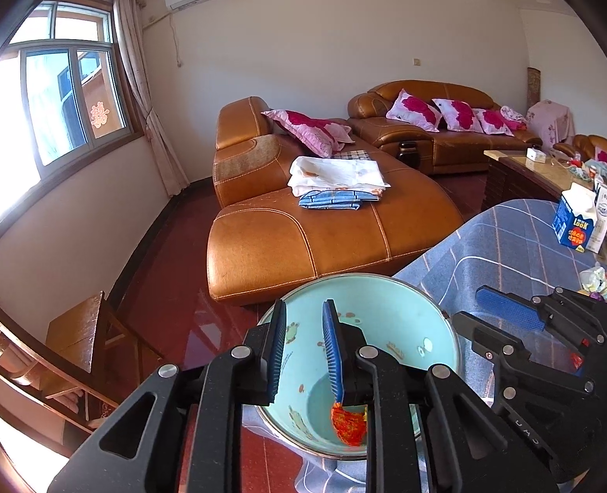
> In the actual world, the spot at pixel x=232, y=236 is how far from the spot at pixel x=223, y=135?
about 69.4 cm
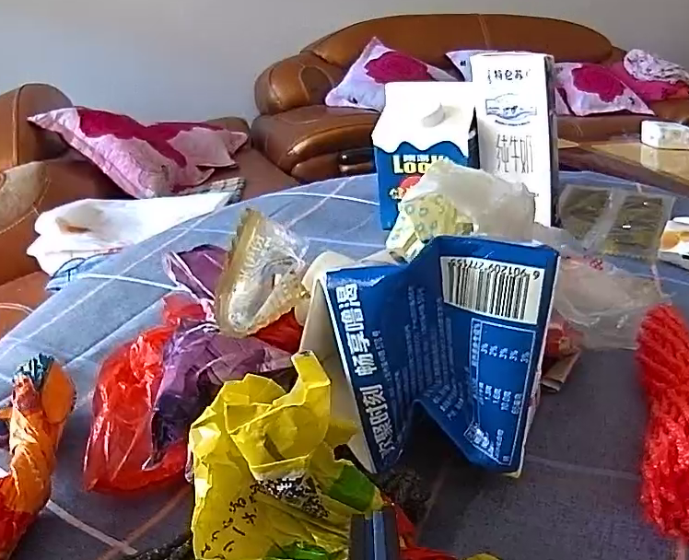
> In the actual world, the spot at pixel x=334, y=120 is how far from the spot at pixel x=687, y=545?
about 196.3 cm
